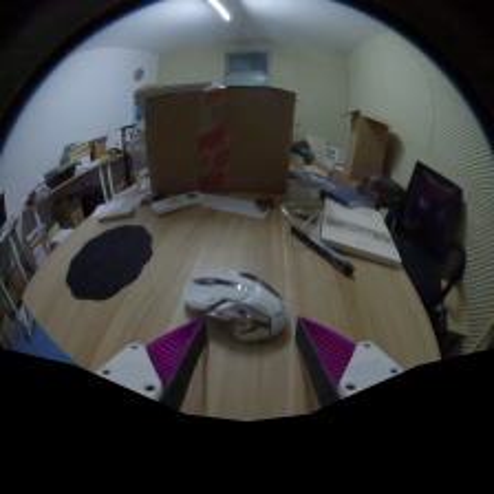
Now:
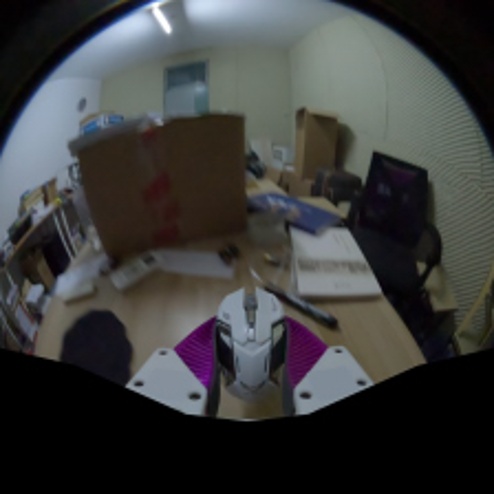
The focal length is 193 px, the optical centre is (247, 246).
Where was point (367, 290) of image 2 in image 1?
[386, 254]
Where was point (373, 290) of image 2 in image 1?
[393, 257]
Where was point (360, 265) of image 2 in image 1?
[384, 236]
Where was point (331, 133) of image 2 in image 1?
[382, 139]
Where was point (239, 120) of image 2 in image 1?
[291, 95]
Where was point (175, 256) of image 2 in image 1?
[215, 199]
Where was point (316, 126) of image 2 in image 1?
[368, 130]
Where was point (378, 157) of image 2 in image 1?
[420, 168]
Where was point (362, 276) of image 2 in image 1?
[384, 244]
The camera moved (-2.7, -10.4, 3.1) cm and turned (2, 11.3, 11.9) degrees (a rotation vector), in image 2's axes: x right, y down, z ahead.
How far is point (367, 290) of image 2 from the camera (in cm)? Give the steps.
Same point in image 1: (386, 254)
Lens distortion: too large to triangulate
Depth ≈ 30.8 cm
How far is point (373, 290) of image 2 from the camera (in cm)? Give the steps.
Same point in image 1: (393, 257)
Lens distortion: too large to triangulate
Depth ≈ 30.5 cm
